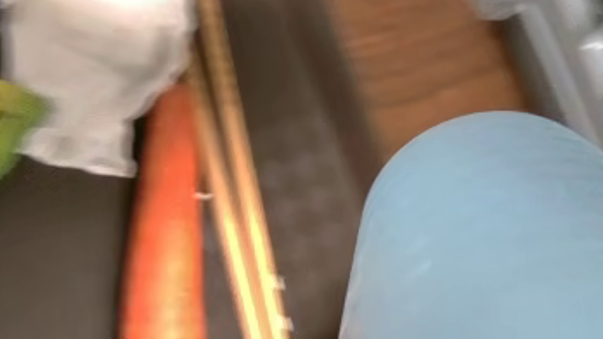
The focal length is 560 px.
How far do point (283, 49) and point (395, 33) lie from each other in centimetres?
7.3

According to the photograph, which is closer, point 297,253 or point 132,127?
point 132,127

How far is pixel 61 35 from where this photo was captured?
0.712ft

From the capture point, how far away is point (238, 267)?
24.3 cm

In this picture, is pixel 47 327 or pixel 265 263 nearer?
pixel 47 327

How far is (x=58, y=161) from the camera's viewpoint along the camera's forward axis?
0.714ft

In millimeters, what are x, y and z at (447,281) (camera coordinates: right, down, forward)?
(18, 14, 69)

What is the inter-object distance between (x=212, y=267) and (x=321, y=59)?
0.115 m

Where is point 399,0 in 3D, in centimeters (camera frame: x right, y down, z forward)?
(5.6, -9.6, 31.8)

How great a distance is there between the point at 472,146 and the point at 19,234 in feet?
0.585

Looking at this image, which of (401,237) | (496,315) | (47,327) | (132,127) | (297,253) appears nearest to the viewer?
(496,315)

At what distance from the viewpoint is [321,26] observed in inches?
11.19

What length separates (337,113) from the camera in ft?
0.916

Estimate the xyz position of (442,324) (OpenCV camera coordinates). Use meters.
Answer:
(0.016, 0.018, 0.064)

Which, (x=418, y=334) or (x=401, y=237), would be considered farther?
(x=401, y=237)

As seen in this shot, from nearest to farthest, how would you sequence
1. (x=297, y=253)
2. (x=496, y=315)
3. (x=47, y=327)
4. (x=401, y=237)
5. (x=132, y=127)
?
(x=496, y=315) < (x=401, y=237) < (x=47, y=327) < (x=132, y=127) < (x=297, y=253)

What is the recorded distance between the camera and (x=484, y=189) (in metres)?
0.085

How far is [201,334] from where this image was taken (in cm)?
21.2

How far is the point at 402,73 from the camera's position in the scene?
0.307m

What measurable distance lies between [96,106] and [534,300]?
0.638ft

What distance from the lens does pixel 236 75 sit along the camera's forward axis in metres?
0.262

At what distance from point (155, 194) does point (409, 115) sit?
5.79 inches
